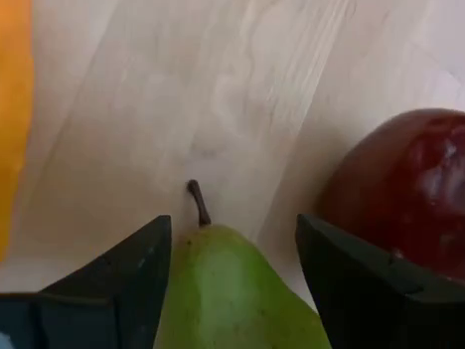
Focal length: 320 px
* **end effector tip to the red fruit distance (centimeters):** 6
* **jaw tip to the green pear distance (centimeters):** 3
